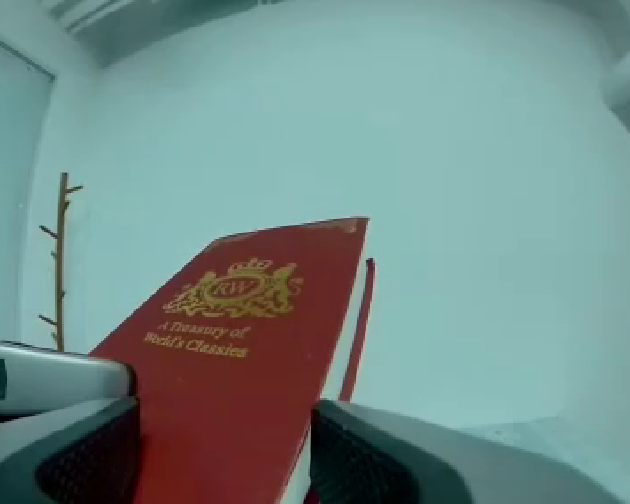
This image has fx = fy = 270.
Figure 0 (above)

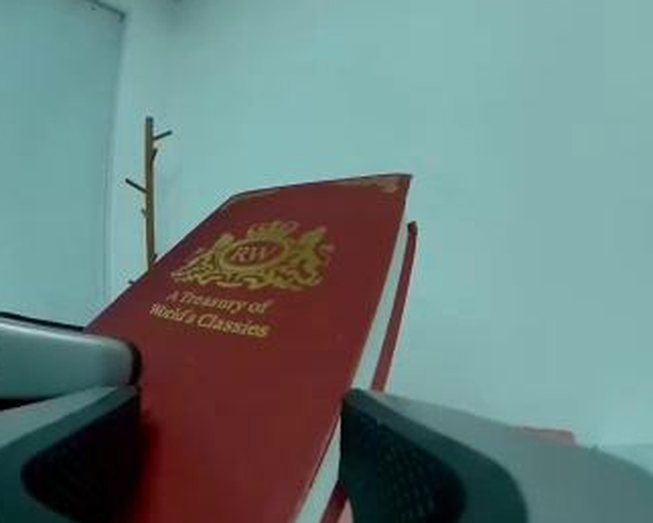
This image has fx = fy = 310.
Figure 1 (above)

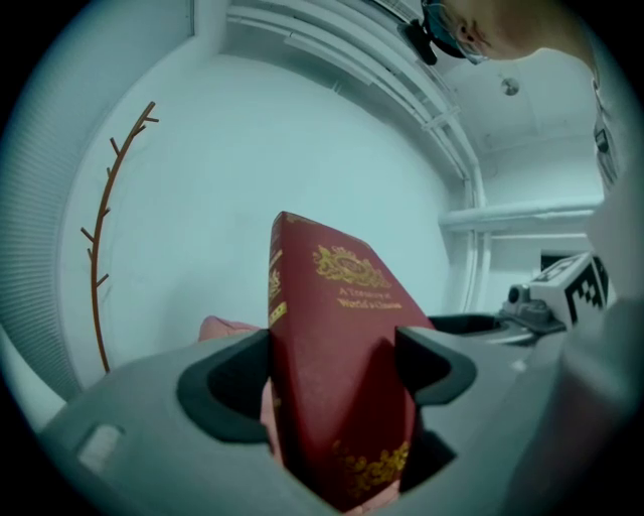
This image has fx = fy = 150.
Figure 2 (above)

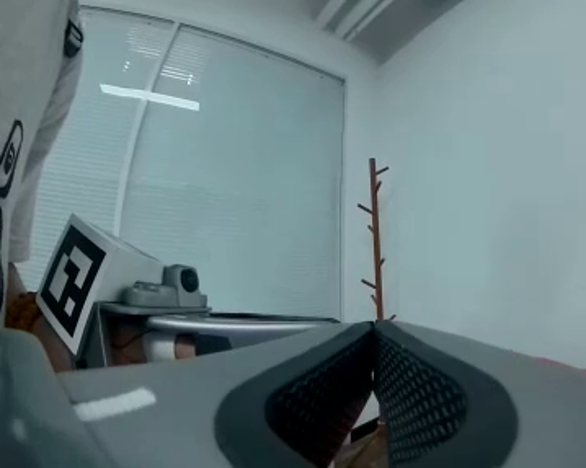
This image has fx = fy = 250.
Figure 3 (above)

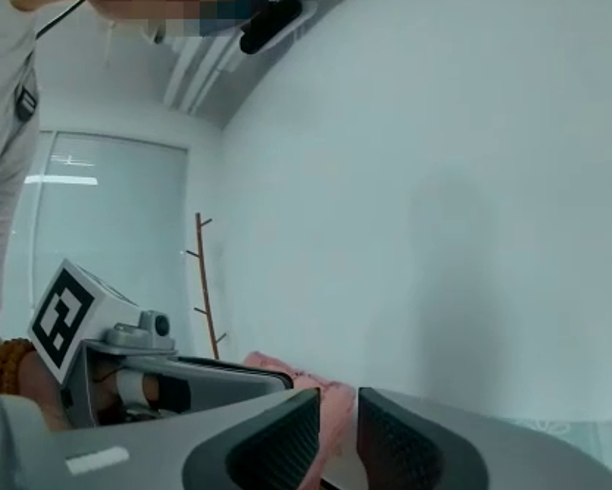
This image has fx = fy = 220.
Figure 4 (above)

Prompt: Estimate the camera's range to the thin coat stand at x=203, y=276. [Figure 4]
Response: 1479mm

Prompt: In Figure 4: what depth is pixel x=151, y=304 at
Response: 1423mm

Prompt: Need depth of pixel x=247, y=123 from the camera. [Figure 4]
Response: 1547mm

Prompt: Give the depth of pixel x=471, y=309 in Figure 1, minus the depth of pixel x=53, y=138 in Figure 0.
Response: -120mm

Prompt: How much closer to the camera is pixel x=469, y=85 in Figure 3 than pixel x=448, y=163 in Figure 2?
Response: 793mm

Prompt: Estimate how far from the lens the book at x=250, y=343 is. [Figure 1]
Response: 106mm

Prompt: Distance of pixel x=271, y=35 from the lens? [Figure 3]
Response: 1246mm

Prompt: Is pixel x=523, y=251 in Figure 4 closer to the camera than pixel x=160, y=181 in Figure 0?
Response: yes

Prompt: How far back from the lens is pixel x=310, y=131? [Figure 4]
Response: 994mm

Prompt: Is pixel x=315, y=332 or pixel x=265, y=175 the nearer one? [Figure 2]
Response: pixel x=315, y=332

